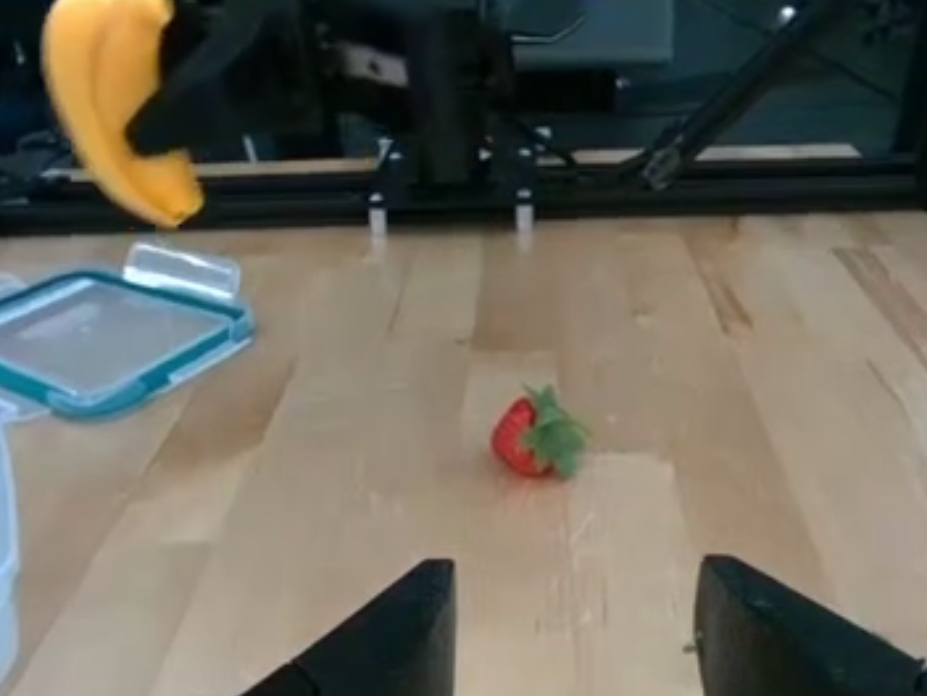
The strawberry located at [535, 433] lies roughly 249 mm from the fingertips.
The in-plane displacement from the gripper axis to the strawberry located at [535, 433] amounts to 4 mm right and 58 mm down.
